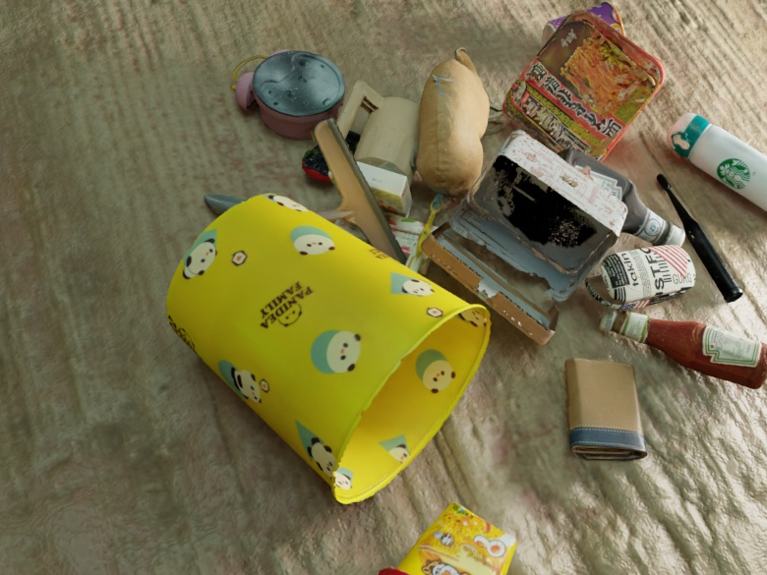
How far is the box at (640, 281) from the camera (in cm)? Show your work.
Opposite edges: (586, 286), (694, 265)
Actual span parallel to the image plane ≈ 13.6 cm
Span in the image = √((694 - 586)² + (286 - 265)²) = 110 px
Focal length ≈ 900 px
Depth = focal length · actual span / span in the image = 900 · 13.6 / 110 = 111.3 cm
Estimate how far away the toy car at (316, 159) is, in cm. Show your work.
Opposite edges: (352, 131), (313, 180)
Actual span parallel to the image plane ≈ 8.1 cm
Span in the image = √((352 - 313)² + (180 - 131)²) = 63 px
Depth = focal length · actual span / span in the image = 900 · 8.1 / 63 = 115.7 cm
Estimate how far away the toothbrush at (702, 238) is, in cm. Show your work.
Opposite edges: (659, 173), (737, 300)
Actual span parallel to the image plane ≈ 20.1 cm
Span in the image = √((737 - 659)² + (300 - 173)²) = 149 px
Depth = focal length · actual span / span in the image = 900 · 20.1 / 149 = 121.4 cm
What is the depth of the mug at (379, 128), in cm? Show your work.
Opposite edges: (338, 113), (416, 143)
Actual span parallel to the image plane ≈ 10.6 cm
Span in the image = √((416 - 338)² + (143 - 113)²) = 84 px
Depth = focal length · actual span / span in the image = 900 · 10.6 / 84 = 113.6 cm
